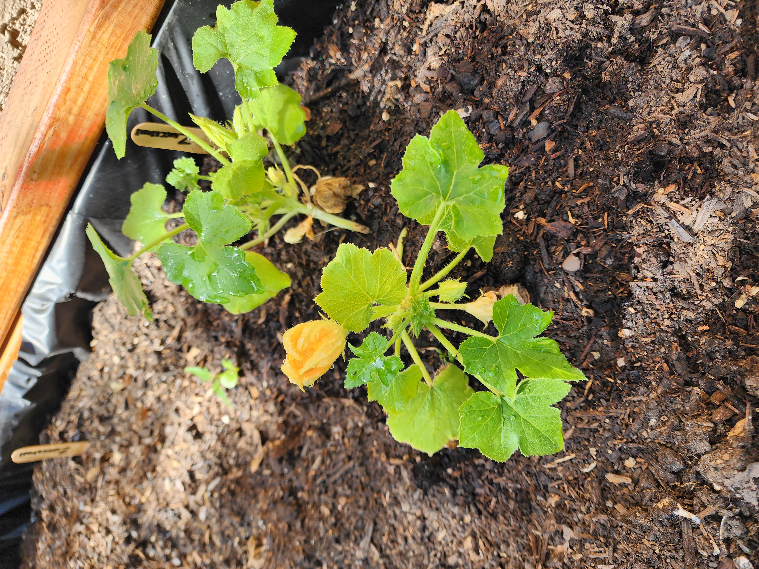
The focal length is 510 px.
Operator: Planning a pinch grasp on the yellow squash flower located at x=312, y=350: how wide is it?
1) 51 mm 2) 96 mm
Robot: 1)
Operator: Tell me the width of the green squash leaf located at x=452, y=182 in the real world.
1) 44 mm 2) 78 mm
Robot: 2)
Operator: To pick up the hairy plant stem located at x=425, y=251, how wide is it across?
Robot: 7 mm.
